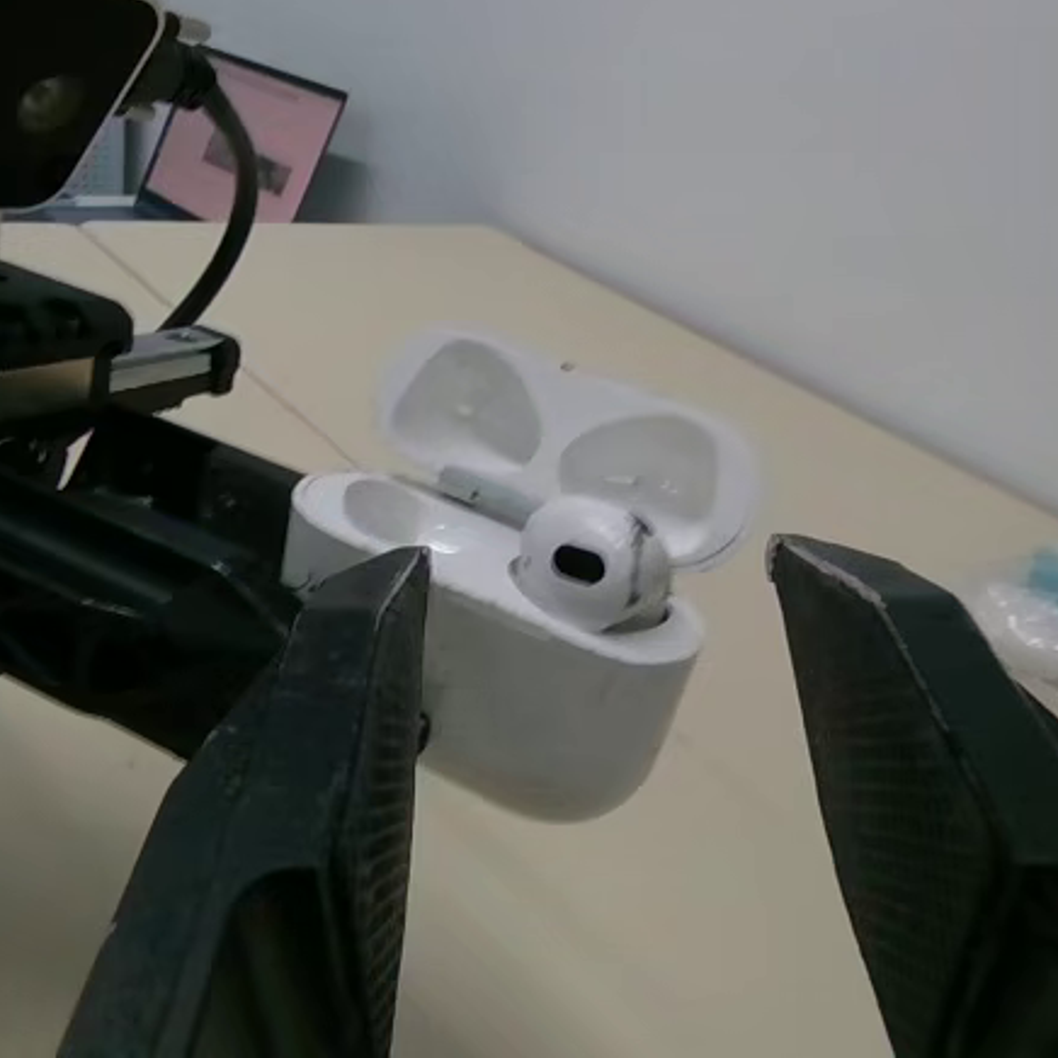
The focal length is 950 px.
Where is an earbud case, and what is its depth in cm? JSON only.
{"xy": [552, 712], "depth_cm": 10.2}
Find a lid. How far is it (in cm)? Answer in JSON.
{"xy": [476, 404], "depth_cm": 12.9}
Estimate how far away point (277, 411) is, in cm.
45.7
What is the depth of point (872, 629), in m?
0.080
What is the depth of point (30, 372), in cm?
13.0
